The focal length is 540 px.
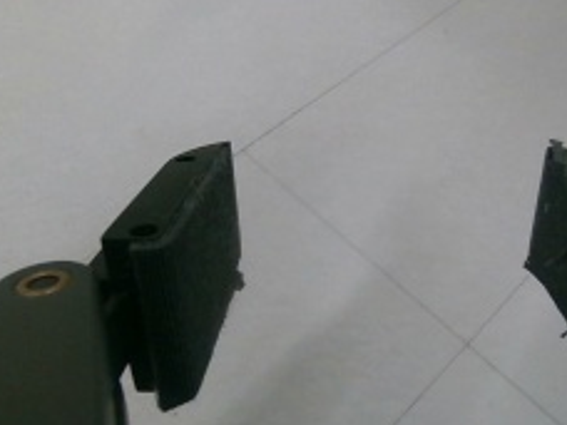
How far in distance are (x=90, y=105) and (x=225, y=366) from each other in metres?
0.11

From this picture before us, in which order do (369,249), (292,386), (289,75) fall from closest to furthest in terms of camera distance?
1. (292,386)
2. (369,249)
3. (289,75)

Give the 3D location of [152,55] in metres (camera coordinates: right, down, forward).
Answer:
(-0.047, -0.057, 0.208)

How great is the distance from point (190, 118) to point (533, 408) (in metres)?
0.14

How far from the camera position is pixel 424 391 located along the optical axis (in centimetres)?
13.2

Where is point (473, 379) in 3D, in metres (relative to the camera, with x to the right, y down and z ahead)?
(0.049, 0.043, 0.132)

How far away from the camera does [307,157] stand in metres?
0.18

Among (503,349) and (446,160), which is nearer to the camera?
(503,349)

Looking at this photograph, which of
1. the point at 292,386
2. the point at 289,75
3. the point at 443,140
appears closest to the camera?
the point at 292,386

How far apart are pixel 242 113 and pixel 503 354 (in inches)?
4.50

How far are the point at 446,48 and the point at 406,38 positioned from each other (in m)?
0.02

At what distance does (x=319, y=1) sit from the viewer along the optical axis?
220 mm

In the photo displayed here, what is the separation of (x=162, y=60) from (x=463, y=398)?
15.5cm

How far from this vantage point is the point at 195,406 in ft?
0.44

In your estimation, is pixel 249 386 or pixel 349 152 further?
pixel 349 152

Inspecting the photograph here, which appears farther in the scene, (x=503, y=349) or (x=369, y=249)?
(x=369, y=249)

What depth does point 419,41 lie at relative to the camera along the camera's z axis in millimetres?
204

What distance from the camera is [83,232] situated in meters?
0.17

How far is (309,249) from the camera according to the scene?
0.16m

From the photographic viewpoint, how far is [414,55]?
0.654 feet

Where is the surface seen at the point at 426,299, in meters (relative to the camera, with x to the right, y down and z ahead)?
(0.040, 0.024, 0.145)

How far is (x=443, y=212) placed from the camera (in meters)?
0.16
